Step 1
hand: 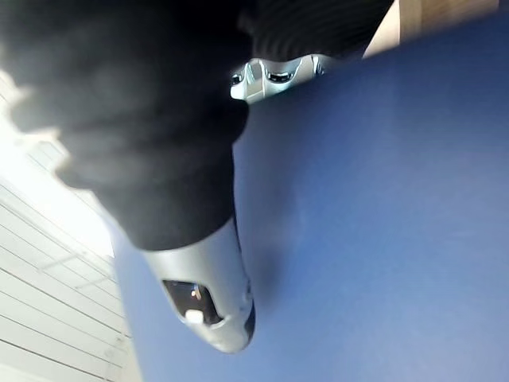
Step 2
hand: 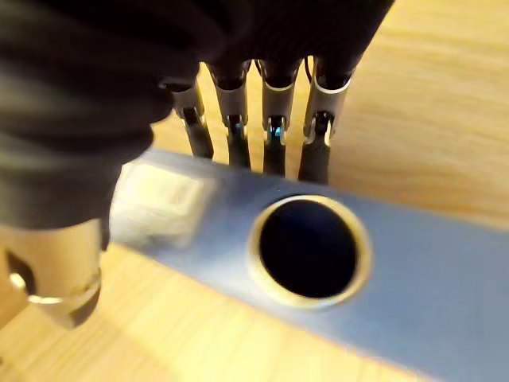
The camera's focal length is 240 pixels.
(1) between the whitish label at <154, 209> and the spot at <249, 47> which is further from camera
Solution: The whitish label at <154, 209>.
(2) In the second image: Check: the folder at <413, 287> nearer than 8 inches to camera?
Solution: Yep.
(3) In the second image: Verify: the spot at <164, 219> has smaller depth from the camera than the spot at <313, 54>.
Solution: Nope.
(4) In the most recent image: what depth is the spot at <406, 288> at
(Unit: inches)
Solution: 3.7 inches.
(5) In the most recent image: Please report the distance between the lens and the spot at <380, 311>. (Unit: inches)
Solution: 3.8 inches.
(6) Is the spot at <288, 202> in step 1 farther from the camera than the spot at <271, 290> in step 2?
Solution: Yep.
